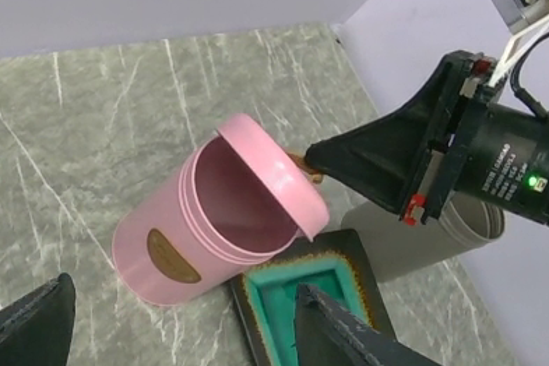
Any idea how wide the pink canister is? 92 millimeters.
